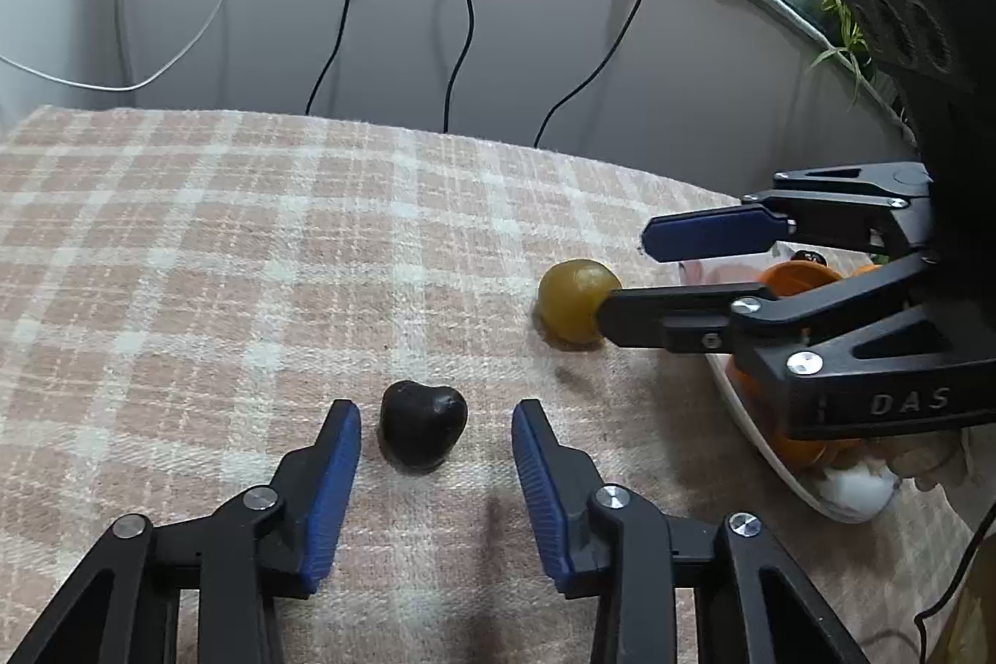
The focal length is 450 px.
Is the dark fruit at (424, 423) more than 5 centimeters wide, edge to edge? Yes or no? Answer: no
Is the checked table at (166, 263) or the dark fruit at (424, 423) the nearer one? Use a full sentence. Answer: Measured from the camera, the closer of the checked table at (166, 263) and the dark fruit at (424, 423) is the dark fruit.
